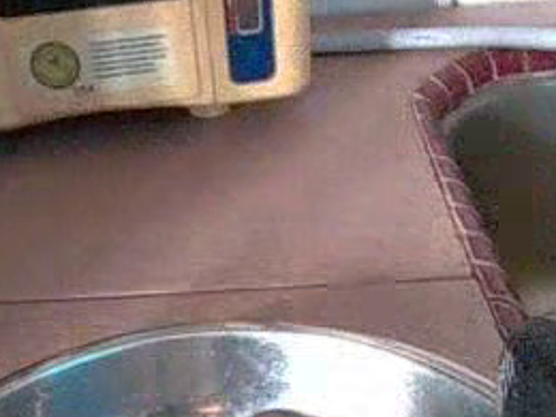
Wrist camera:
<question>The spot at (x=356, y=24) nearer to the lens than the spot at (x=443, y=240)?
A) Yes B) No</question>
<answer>B</answer>
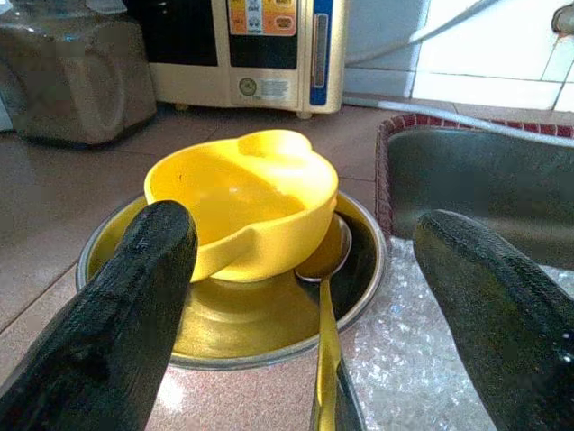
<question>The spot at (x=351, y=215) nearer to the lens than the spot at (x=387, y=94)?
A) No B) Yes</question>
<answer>B</answer>
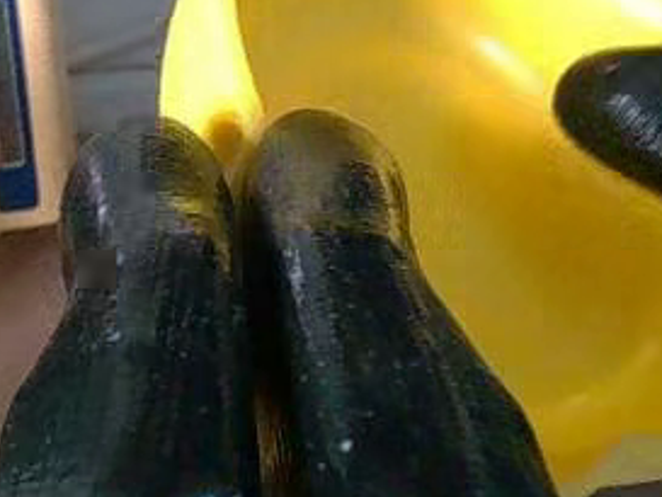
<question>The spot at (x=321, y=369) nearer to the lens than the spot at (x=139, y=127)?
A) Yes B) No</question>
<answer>A</answer>
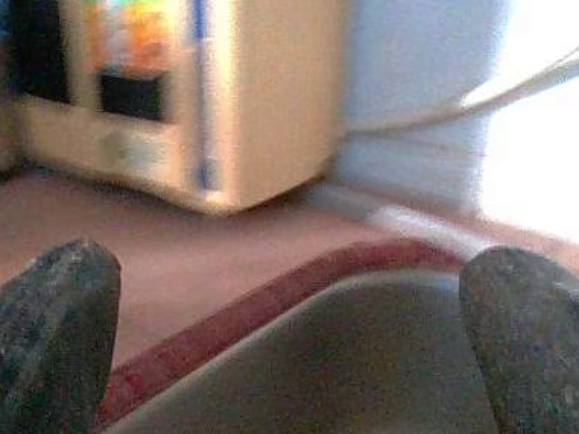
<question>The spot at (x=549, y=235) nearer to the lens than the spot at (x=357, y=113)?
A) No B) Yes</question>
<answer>B</answer>
